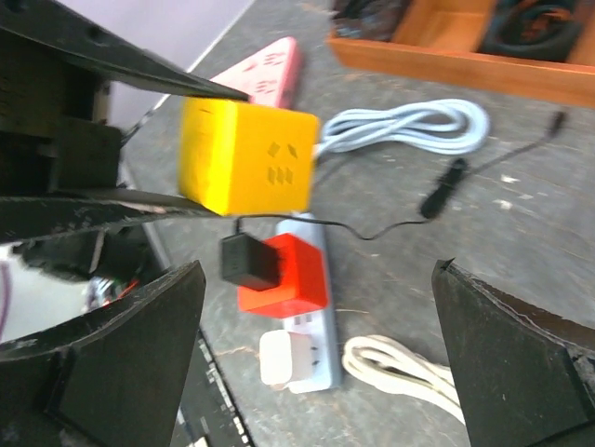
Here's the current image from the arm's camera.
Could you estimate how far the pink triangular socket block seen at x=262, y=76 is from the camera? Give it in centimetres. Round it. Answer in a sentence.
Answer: From the viewpoint of this photo, the pink triangular socket block seen at x=262, y=76 is 51 centimetres away.
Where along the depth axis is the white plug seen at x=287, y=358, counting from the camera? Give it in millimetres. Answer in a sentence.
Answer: Looking through the camera, the white plug seen at x=287, y=358 is about 331 millimetres away.
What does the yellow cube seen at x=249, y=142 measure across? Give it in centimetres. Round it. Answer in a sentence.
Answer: The estimated width of the yellow cube seen at x=249, y=142 is 8 centimetres.
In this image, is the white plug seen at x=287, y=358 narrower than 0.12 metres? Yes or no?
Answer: Yes
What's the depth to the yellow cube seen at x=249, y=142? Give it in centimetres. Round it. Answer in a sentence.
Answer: Seen from the camera, the yellow cube seen at x=249, y=142 lies at a depth of 21 centimetres.
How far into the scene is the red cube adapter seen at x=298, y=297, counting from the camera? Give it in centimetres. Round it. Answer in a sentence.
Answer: The distance between the lens and the red cube adapter seen at x=298, y=297 is 33 centimetres.
